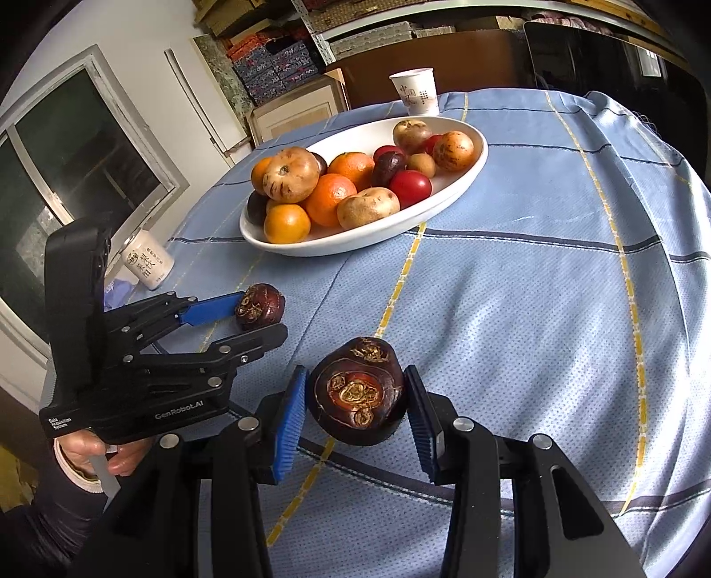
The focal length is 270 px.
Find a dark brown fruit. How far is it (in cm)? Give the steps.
Position in the image: (356, 398)
Opposite edges: (318, 423), (400, 367)
Size in the image = sqrt((400 - 318)**2 + (423 - 367)**2) = 99 px
Real size ~ 4.1 cm
Distance = focal length * real size / size in the image = 270 * 4.1 / 99 = 11.2 cm
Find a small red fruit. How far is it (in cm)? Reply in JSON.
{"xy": [411, 185], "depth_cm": 18.9}
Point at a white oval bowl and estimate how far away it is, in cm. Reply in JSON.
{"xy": [366, 137], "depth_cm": 31.8}
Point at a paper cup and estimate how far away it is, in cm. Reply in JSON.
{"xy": [416, 85], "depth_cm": 31.6}
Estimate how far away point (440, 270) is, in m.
0.17
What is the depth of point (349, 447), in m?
0.13
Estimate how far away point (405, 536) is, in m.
0.09
